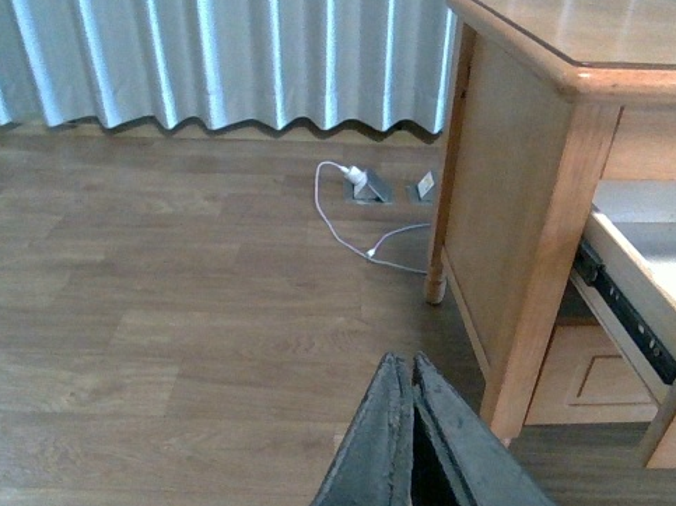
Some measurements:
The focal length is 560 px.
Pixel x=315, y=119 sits 160.6 cm from the camera.
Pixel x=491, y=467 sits 7.0 cm from the camera.
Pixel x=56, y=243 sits 111.9 cm from the camera.
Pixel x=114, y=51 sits 147.8 cm from the camera.
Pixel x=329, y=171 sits 144.0 cm from the camera.
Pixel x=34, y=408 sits 77.2 cm from the camera.
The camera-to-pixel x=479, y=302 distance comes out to 68.9 cm.
